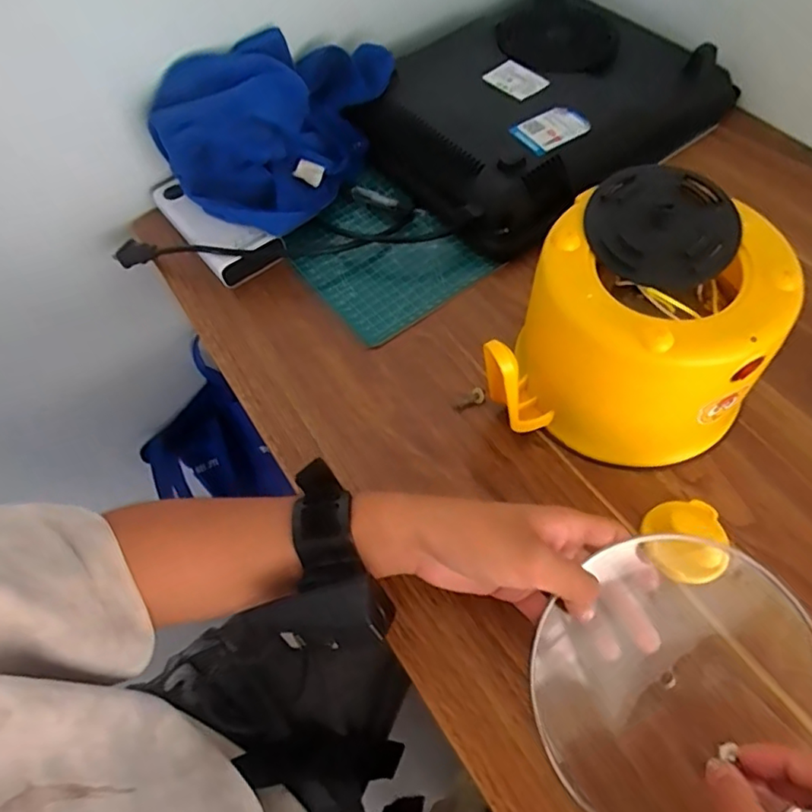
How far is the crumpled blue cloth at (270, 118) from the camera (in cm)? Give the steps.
Edges: (154, 92), (384, 91)
Real size ≈ 22.1 cm
Size in pixels = √((384 - 154)² + (92 - 91)²) = 230 px
Focal length ≈ 580 px
Depth = focal length × real size / size in pixels = 580 × 22.1 / 230 = 55.7 cm
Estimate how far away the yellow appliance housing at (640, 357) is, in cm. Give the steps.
Edges: (715, 183), (560, 443)
Real size ≈ 21.0 cm
Size in pixels = √((715 - 560)² + (443 - 183)²) = 303 px
Depth = focal length × real size / size in pixels = 580 × 21.0 / 303 = 40.2 cm
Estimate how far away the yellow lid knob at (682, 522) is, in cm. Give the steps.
Edges: (641, 534), (727, 534)
Real size ≈ 5.6 cm
Size in pixels = 727 - 641 = 86 px
Depth = focal length × real size / size in pixels = 580 × 5.6 / 86 = 37.8 cm
